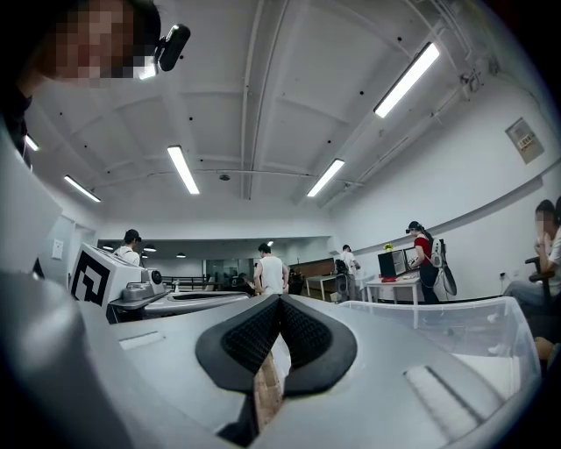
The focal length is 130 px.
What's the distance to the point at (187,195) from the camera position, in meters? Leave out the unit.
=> 3.06
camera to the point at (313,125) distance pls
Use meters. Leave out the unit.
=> 1.83
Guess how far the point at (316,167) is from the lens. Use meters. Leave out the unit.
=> 2.79
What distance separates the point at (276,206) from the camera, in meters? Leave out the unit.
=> 3.74
